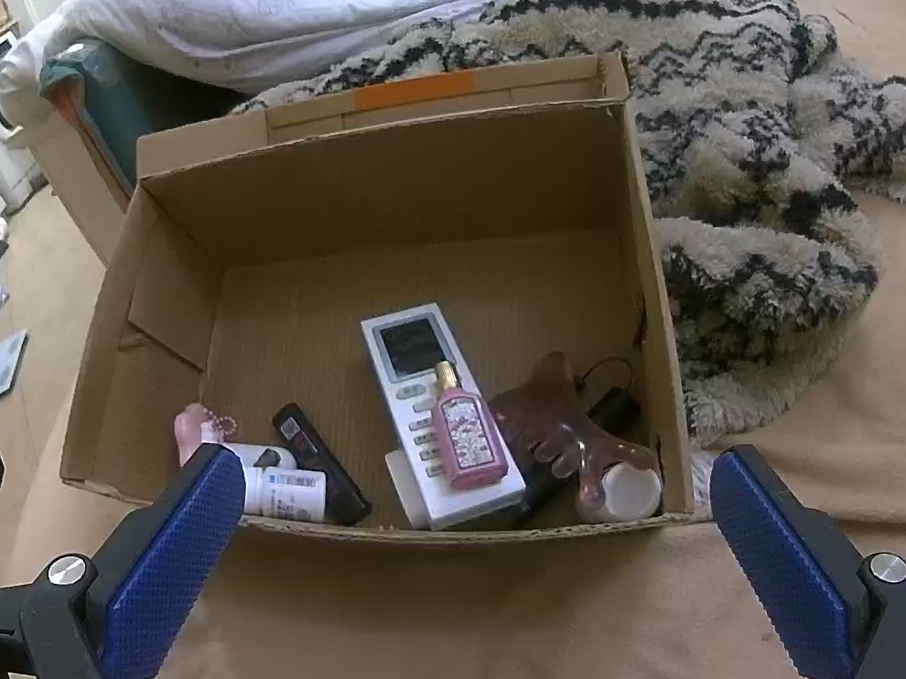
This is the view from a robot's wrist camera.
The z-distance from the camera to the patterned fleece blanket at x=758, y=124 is 0.333 m.
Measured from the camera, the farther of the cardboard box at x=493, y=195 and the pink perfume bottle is the cardboard box.
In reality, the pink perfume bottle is 0.025 m wide.
